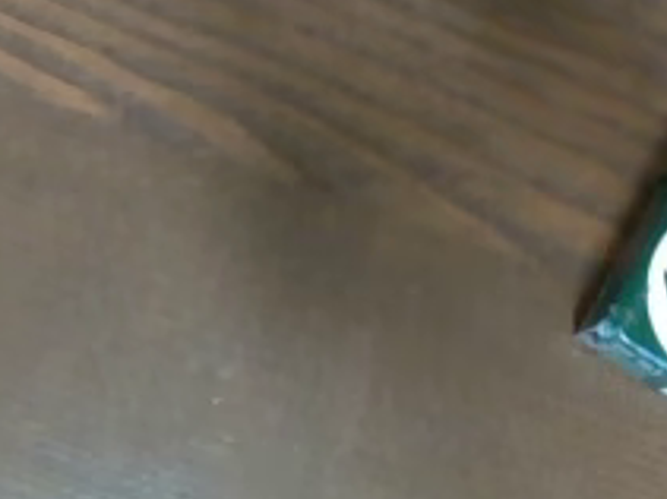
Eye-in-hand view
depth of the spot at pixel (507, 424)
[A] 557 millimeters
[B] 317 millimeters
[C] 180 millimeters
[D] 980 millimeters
B
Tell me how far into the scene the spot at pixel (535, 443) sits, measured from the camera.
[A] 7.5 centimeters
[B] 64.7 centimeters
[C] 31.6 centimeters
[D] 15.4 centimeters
C
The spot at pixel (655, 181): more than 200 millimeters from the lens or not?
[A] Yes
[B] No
A
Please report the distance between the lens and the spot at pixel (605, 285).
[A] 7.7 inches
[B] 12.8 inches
B
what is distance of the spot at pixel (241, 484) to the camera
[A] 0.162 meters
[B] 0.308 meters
B
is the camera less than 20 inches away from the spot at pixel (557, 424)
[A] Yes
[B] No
A
